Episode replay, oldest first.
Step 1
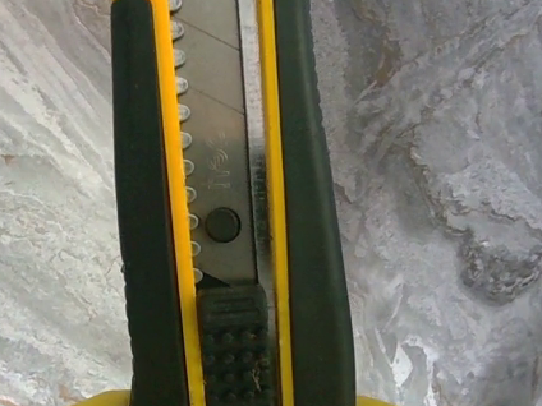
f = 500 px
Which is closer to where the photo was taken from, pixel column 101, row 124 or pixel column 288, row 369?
Pixel column 288, row 369.
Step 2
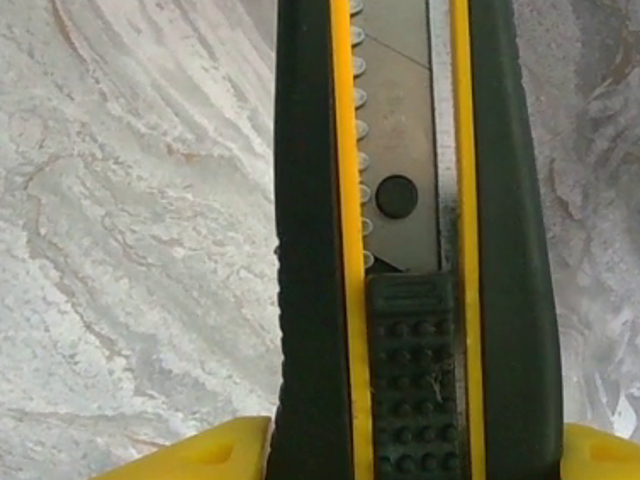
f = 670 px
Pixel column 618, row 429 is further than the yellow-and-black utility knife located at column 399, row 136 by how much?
About 12.6 inches.
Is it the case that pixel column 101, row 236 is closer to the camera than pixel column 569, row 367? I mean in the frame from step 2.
Yes.
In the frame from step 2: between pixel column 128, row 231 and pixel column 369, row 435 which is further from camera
Pixel column 128, row 231.
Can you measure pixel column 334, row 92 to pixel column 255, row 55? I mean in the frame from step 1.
About 9.4 inches.
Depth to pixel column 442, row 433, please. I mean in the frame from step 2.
About 3.1 inches.
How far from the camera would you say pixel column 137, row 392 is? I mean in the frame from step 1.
About 2.8 inches.
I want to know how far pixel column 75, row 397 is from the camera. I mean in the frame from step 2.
About 10.8 inches.
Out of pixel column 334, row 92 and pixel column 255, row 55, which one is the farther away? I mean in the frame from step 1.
Pixel column 334, row 92.
